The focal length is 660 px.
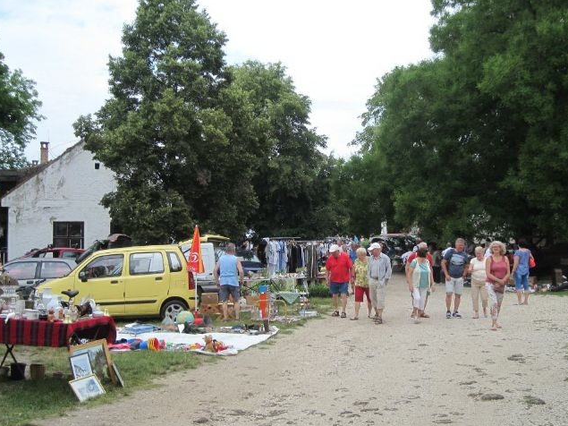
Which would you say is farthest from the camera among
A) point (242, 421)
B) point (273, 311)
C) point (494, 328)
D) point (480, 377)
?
point (273, 311)

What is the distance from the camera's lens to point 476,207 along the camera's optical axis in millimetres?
28273

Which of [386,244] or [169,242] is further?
[386,244]

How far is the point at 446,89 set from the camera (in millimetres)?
29647

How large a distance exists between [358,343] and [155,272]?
5.19 metres

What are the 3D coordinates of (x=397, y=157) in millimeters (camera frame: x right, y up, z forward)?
(5488, 2657, 31953)

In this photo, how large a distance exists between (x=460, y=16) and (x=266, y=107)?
13.0m

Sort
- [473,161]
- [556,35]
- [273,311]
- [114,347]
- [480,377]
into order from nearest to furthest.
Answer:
[480,377] → [114,347] → [273,311] → [556,35] → [473,161]

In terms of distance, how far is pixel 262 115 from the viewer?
37448 millimetres

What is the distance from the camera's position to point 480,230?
94.3ft

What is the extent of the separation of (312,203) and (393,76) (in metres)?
9.67

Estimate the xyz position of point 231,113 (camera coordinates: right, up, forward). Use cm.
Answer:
(-221, 419, 2810)

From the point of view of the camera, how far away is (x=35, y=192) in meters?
35.6

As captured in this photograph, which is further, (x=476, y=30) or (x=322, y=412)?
(x=476, y=30)

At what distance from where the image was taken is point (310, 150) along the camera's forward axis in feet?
132

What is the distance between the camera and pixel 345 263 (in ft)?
53.1

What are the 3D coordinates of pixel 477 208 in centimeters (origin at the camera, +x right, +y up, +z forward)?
(829, 17, 2824)

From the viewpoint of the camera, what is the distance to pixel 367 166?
45621 mm

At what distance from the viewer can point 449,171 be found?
30017 millimetres

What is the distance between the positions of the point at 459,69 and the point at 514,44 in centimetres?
336

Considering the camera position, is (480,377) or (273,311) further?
(273,311)

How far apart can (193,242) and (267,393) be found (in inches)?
336

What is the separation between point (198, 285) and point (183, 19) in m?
14.2
